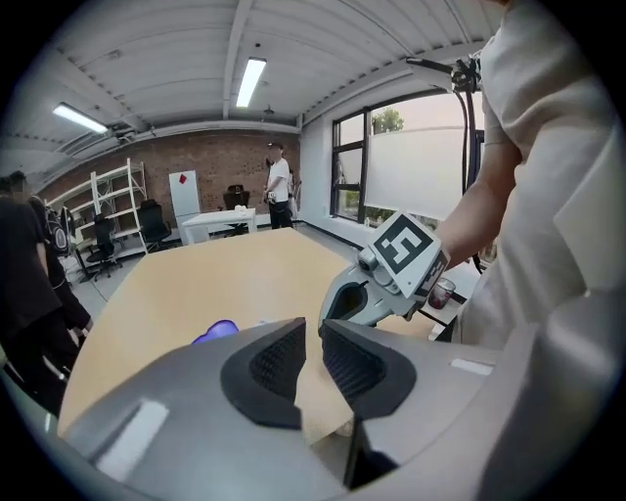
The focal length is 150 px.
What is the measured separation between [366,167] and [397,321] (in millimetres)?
2886

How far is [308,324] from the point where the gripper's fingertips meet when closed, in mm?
272

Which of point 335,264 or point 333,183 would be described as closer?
point 335,264

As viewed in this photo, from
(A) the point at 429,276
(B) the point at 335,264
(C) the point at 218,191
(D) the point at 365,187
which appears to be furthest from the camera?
(C) the point at 218,191

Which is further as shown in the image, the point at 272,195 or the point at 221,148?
the point at 221,148

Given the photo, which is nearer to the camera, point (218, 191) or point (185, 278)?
point (185, 278)

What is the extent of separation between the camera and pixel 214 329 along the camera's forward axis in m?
0.252

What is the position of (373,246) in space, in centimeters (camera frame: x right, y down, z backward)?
(7.5, -0.3, -17.3)

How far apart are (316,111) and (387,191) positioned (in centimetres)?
248.3

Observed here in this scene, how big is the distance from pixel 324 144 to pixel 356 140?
743mm

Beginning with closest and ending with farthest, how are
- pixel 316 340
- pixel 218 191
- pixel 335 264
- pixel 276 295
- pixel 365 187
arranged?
pixel 316 340 → pixel 276 295 → pixel 335 264 → pixel 365 187 → pixel 218 191

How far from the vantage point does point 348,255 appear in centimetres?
253.5

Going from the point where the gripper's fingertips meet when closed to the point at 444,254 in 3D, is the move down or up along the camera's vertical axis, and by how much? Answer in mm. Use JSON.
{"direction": "up", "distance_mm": 47}

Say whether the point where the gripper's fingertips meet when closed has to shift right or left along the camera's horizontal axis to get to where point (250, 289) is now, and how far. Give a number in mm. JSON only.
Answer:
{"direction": "left", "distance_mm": 209}

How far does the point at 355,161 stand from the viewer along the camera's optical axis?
9.042ft

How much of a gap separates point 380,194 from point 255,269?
2599 millimetres

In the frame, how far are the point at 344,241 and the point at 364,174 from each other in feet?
4.546

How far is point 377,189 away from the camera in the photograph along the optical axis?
246.2 cm

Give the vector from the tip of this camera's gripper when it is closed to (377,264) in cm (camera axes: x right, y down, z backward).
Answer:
(7.3, -3.3, -6.2)

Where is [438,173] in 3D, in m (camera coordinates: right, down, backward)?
(1.739, -1.024, -1.515)

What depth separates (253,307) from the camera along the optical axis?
0.387 metres

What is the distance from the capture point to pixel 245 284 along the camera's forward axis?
48.1 cm

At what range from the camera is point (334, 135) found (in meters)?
2.930

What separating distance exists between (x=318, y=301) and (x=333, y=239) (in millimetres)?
2919

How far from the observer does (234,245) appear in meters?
0.796

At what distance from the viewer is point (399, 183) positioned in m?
2.070

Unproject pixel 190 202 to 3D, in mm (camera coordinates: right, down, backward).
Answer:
(-2504, -959, -2467)
